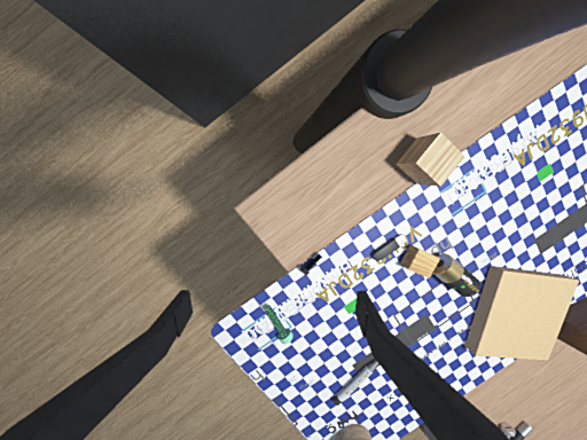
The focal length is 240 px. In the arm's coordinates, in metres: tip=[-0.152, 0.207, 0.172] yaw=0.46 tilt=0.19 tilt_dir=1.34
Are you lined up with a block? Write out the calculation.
Block: pixel (431, 159)
Where the gripper would land: (267, 225)
Error right in the image ≈ 0.185 m
Error up in the image ≈ 0.080 m
Image right, in the arm's axes = (cos(yaw), sin(yaw)) = (cos(0.46), sin(0.46)) = (0.896, 0.444)
Image up, in the arm's axes = (-sin(yaw), cos(yaw)) = (-0.444, 0.896)
Move = error right * image right + error up * image up = 0.185 * (0.896, 0.444) + 0.080 * (-0.444, 0.896) = (0.130, 0.154) m
New position = tip + move = (-0.152, 0.207) + (0.130, 0.154) = (-0.022, 0.361) m
Length of the move = sqrt(0.130^2 + 0.154^2) = 0.202 m
Lined up (within 0.02 m)? 0.202 >= 0.02, so no
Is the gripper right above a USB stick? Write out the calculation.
USB stick: pixel (388, 248)
Where the gripper would land: (267, 225)
Error right in the image ≈ 0.160 m
Error up in the image ≈ -0.033 m
Image right, in the arm's axes = (cos(yaw), sin(yaw)) = (cos(0.46), sin(0.46)) = (0.896, 0.444)
Image up, in the arm's axes = (-sin(yaw), cos(yaw)) = (-0.444, 0.896)
Move = error right * image right + error up * image up = 0.160 * (0.896, 0.444) + (-0.033) * (-0.444, 0.896) = (0.158, 0.041) m
New position = tip + move = (-0.152, 0.207) + (0.158, 0.041) = (0.006, 0.248) m
Length of the move = sqrt(0.158^2 + 0.041^2) = 0.163 m
Lined up (within 0.02 m)? 0.163 >= 0.02, so no
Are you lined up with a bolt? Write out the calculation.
Bolt: pixel (311, 265)
Where the gripper would land: (267, 225)
Error right in the image ≈ 0.055 m
Error up in the image ≈ -0.053 m
Image right, in the arm's axes = (cos(yaw), sin(yaw)) = (cos(0.46), sin(0.46)) = (0.896, 0.444)
Image up, in the arm's axes = (-sin(yaw), cos(yaw)) = (-0.444, 0.896)
Move = error right * image right + error up * image up = 0.055 * (0.896, 0.444) + (-0.053) * (-0.444, 0.896) = (0.073, -0.023) m
New position = tip + move = (-0.152, 0.207) + (0.073, -0.023) = (-0.079, 0.184) m
Length of the move = sqrt(0.073^2 + (-0.023)^2) = 0.077 m
Lined up (within 0.02 m)? 0.077 >= 0.02, so no
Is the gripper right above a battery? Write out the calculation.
Battery: pixel (456, 276)
Where the gripper would land: (267, 225)
Error right in the image ≈ 0.245 m
Error up in the image ≈ -0.068 m
Image right, in the arm's axes = (cos(yaw), sin(yaw)) = (cos(0.46), sin(0.46)) = (0.896, 0.444)
Image up, in the arm's axes = (-sin(yaw), cos(yaw)) = (-0.444, 0.896)
Move = error right * image right + error up * image up = 0.245 * (0.896, 0.444) + (-0.068) * (-0.444, 0.896) = (0.250, 0.048) m
New position = tip + move = (-0.152, 0.207) + (0.250, 0.048) = (0.098, 0.255) m
Length of the move = sqrt(0.250^2 + 0.048^2) = 0.255 m
Lined up (within 0.02 m)? 0.255 >= 0.02, so no
